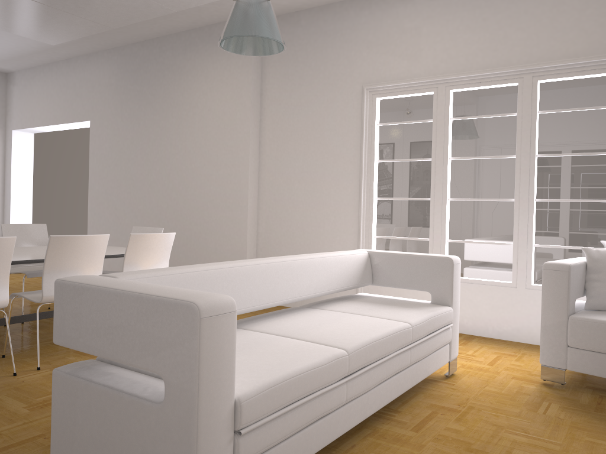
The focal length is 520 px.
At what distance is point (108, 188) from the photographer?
25.8ft

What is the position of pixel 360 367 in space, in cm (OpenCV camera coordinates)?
(27, 72, 249)

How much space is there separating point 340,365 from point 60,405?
1.14 metres

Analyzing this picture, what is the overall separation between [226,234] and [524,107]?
12.0 ft

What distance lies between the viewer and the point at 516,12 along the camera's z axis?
481cm

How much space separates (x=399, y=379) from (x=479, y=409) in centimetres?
58

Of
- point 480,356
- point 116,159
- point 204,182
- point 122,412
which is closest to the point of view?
point 122,412

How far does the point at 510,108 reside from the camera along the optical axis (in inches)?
192

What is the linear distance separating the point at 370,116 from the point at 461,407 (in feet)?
11.0

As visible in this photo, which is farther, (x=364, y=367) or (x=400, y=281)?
(x=400, y=281)

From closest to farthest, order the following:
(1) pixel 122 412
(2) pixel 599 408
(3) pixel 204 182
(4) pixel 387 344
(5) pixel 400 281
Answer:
(1) pixel 122 412, (4) pixel 387 344, (2) pixel 599 408, (5) pixel 400 281, (3) pixel 204 182

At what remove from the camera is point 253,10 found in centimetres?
341

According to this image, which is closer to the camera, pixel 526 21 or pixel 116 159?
pixel 526 21

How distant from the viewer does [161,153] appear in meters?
7.21

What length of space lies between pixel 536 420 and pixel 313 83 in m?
4.27

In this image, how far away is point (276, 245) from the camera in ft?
20.8

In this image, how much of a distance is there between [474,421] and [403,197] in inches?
114

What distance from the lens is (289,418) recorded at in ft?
6.59

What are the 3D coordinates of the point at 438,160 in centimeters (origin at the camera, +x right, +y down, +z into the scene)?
(134, -55, 522)

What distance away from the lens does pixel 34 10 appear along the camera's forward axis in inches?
233

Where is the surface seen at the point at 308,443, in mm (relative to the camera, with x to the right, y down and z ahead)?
(21, 931, 2144)

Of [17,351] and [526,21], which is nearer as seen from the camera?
[17,351]

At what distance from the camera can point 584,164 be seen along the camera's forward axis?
4.54 metres
